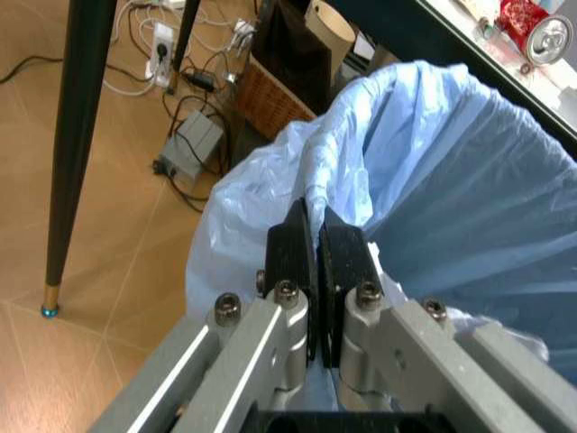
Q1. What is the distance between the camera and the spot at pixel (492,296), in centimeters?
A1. Roughly 22.3 cm from the viewpoint.

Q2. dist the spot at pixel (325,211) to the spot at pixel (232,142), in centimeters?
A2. Close to 115.2 cm.

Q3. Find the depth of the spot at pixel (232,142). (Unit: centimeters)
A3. I'd estimate 121.5 cm.

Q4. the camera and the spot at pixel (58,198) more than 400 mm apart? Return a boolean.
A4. true

